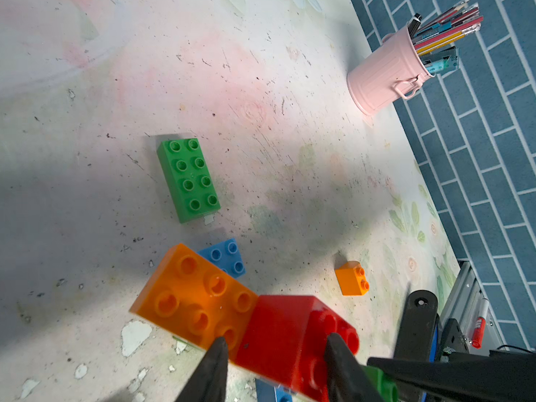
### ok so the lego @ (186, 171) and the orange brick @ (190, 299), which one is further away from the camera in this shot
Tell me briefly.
Looks like the lego.

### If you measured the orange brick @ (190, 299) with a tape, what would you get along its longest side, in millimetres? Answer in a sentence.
I make the orange brick @ (190, 299) about 46 mm.

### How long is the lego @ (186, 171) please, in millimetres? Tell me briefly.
Maybe 64 mm.

